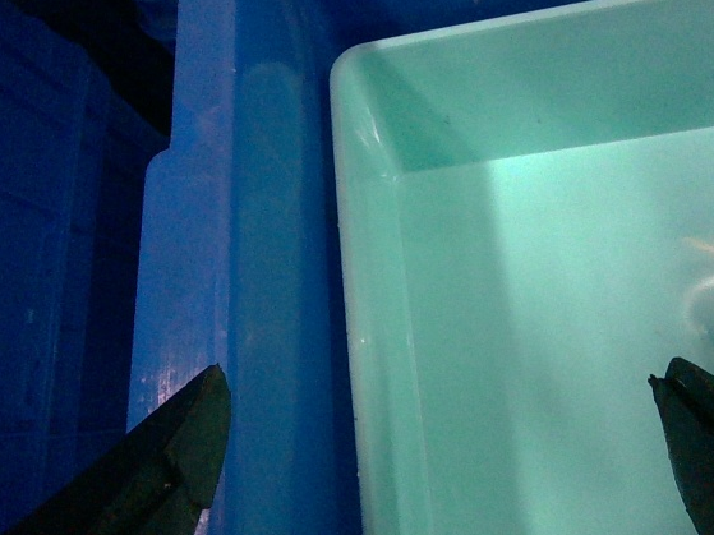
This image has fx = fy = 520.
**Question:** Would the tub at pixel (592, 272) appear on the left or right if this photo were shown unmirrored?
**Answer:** right

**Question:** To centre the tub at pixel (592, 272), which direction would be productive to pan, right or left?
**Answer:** right

